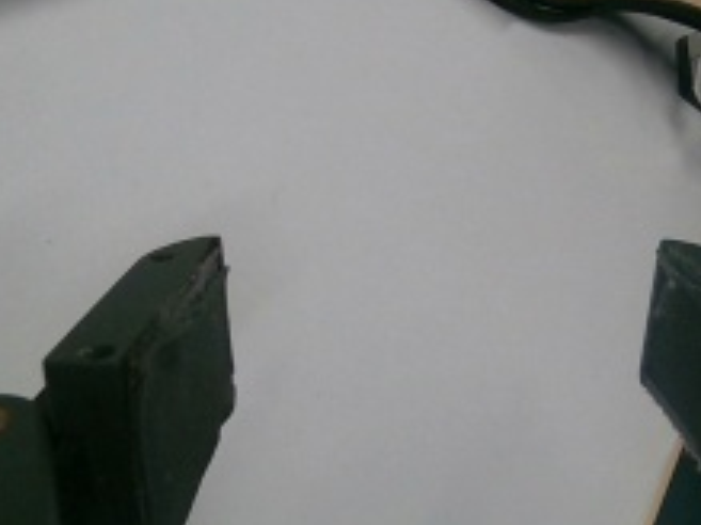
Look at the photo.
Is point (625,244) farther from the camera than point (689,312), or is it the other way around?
Point (625,244).
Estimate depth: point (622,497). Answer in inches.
8.5 in.
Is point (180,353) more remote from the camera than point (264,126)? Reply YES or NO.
NO.
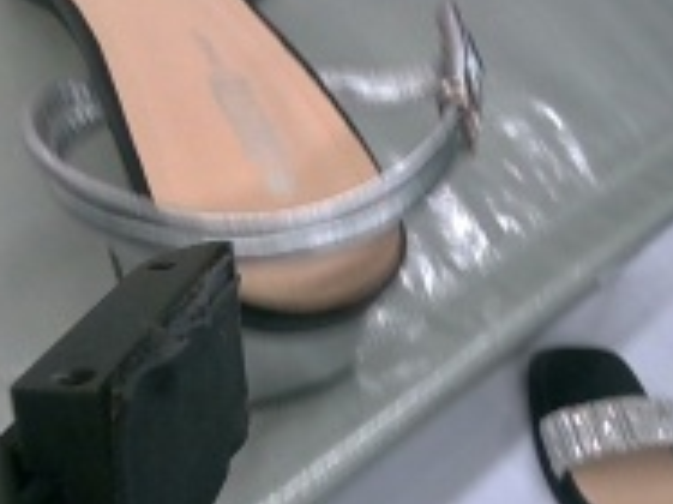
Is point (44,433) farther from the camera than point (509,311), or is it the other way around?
Point (509,311).
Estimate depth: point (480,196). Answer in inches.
10.3 in.
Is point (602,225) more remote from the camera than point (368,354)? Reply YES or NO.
YES.
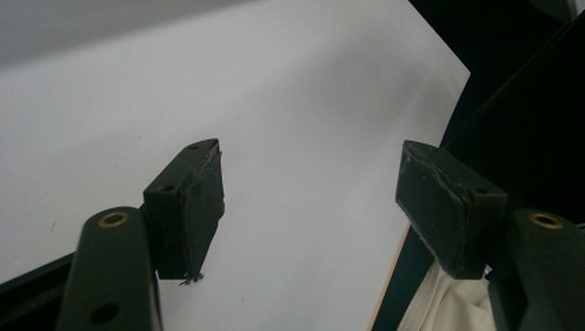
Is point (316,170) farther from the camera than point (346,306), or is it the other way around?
Point (316,170).
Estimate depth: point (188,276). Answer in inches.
3.1 in.
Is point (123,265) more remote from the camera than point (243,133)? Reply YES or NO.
NO.
